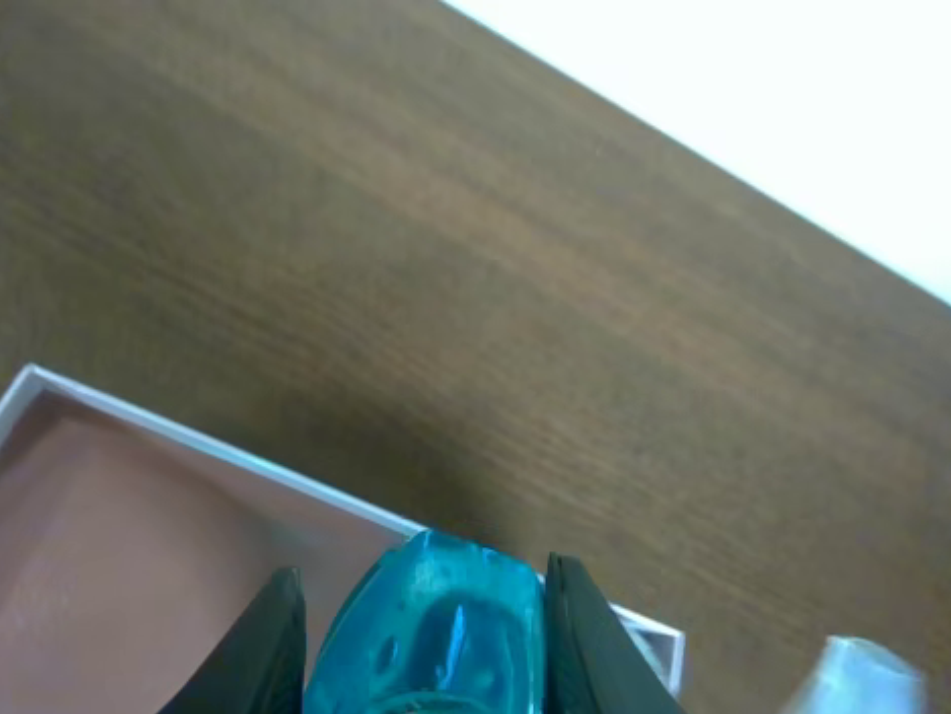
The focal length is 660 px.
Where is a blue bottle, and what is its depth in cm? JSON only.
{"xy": [430, 662], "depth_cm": 6.9}
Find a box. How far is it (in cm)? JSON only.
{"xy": [106, 534], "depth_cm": 23.9}
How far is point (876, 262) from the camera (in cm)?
40.6
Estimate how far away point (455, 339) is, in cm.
30.8
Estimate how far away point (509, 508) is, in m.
0.284
